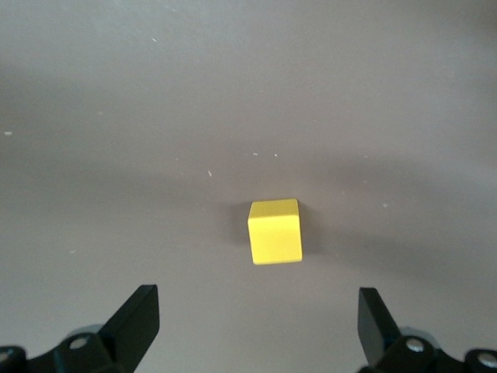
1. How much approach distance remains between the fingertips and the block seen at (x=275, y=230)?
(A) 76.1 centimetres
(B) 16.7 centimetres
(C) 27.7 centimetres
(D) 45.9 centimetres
B
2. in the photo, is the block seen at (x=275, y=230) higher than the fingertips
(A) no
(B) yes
B
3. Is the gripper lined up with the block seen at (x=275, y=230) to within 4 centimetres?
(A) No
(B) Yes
B
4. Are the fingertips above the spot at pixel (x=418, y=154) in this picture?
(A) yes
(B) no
B
